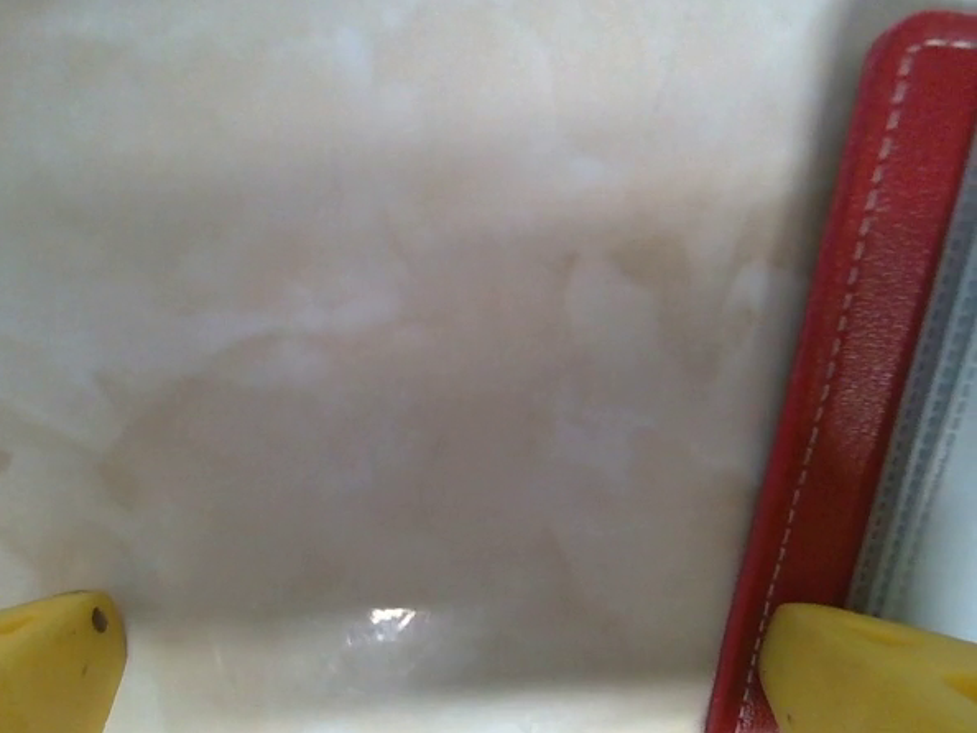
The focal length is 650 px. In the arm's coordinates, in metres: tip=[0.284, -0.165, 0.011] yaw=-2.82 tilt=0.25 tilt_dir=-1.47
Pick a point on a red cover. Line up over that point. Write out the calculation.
Red cover: at (916, 102)
Where the gripper would land: (444, 627)
Offset right in the image ≈ 0.052 m
Offset up in the image ≈ 0.070 m
Image right, in the arm's axes = (cos(yaw), sin(yaw)) = (cos(-2.82), sin(-2.82)) = (-0.949, -0.316)
Image up, in the arm's axes = (-sin(yaw), cos(yaw)) = (0.316, -0.949)
Move = offset right × image right + offset up × image up = 0.052 × (-0.949, -0.316) + 0.070 × (0.316, -0.949) = (-0.027, -0.083) m
New position = tip + move = (0.284, -0.165) + (-0.027, -0.083) = (0.257, -0.248) m
Distance to move = √((-0.027)² + (-0.083)²) = 0.087 m
Lined up already (within 0.02 m)? 0.087 ≥ 0.02, so no
